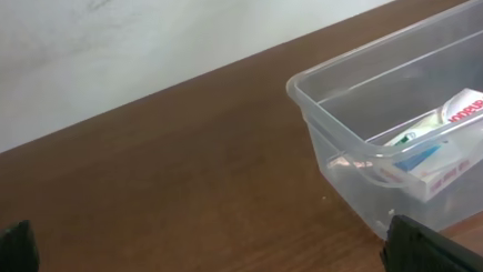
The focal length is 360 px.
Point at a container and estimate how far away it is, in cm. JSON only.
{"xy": [335, 102], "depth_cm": 33.0}
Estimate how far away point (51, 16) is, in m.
0.545
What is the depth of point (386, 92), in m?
0.342
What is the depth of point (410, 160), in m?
0.215
